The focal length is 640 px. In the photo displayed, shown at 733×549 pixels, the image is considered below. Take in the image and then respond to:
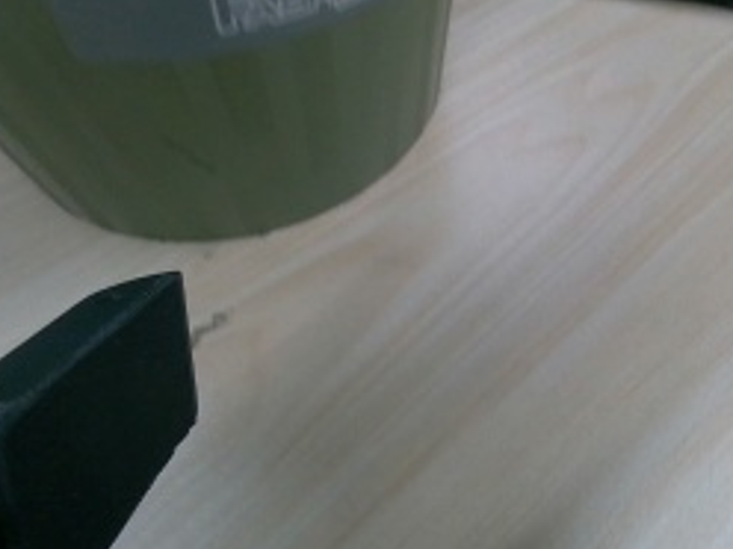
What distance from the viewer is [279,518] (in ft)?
0.571

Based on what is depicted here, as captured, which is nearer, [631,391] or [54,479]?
[54,479]

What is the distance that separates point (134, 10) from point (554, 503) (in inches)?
6.13

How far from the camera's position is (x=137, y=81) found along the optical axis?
15.6 centimetres

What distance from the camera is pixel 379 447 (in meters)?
0.181

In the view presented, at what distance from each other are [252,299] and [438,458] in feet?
0.250

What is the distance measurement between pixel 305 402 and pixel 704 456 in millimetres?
113

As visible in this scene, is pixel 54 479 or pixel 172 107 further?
pixel 172 107

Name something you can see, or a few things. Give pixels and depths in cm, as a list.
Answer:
- bucket [187,75]: 15.7 cm

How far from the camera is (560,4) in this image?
0.268m

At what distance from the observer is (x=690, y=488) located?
16.6 centimetres

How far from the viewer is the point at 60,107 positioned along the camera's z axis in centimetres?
16.5

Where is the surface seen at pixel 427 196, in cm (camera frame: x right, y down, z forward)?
(2.1, -2.7, 22.2)

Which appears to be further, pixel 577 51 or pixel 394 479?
pixel 577 51

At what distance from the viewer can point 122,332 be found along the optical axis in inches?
2.94

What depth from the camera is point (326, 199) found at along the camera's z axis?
8.49 inches

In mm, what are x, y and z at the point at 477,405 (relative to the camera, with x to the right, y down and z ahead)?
(32, 38, 184)

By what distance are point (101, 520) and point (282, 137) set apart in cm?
12.9
